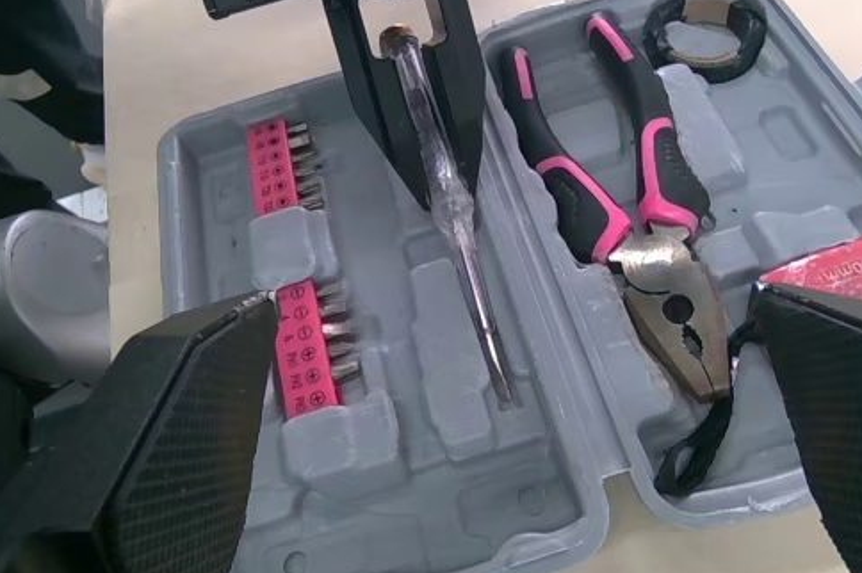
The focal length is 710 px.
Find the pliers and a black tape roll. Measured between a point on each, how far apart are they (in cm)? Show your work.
Pliers: at (672, 301), depth ~ 21.6 cm
Black tape roll: at (713, 8), depth ~ 28.2 cm
Difference in the image plane ~ 11.9 cm
Depth difference = 28.2 - 21.6 = 6.6 cm
Straight-line distance = sqrt(difference in the image plane**2 + depth difference**2) = sqrt(11.9**2 + 6.6**2) = 13.6 cm
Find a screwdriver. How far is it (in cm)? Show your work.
Location: (451, 201)
Edge pixels: (391, 26), (516, 399)
Size in the image = sqrt((516 - 391)**2 + (399 - 26)**2) = 393 px
Real size ~ 12.4 cm
Depth = focal length * real size / size in the image = 710 * 12.4 / 393 = 22.4 cm
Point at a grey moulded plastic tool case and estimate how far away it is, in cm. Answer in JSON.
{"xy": [412, 500], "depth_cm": 20.3}
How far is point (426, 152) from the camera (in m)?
0.234
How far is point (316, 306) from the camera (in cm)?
23.3
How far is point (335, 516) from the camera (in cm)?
20.5
